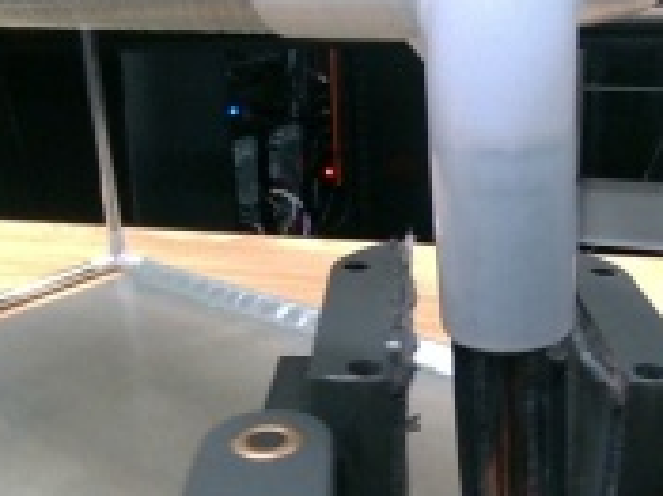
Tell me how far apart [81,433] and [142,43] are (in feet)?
3.788

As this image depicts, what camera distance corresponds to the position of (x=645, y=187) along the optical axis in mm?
1666

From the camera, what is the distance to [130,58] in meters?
1.544

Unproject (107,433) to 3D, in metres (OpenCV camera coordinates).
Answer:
(-0.102, 0.086, 0.385)

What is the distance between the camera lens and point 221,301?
0.529 meters

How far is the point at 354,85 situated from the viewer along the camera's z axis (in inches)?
79.87

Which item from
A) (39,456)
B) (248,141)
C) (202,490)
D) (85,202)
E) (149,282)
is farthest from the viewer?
(248,141)

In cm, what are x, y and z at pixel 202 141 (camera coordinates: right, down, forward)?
(-25.2, -20.9, 168.7)

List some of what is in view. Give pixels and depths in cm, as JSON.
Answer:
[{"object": "white corner joint", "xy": [509, 77], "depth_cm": 7.0}]

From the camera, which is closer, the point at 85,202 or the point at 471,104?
the point at 471,104

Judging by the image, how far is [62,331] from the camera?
503 millimetres

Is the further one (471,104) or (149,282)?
(149,282)

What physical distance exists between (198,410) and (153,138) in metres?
1.274

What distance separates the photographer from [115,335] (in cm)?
49.2

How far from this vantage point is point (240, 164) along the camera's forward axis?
1911 mm

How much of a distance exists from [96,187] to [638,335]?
1615 mm

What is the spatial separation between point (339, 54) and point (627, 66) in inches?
27.48

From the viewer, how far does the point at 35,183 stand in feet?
5.450
